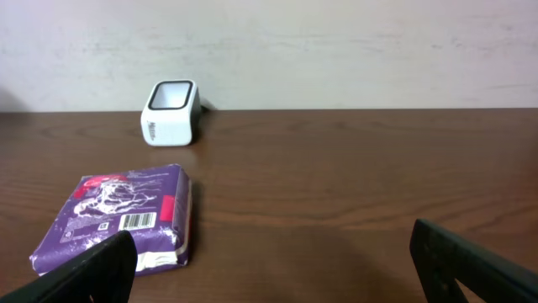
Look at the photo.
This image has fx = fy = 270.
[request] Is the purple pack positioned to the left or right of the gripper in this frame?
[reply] Left
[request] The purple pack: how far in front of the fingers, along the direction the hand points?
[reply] 16.0 cm
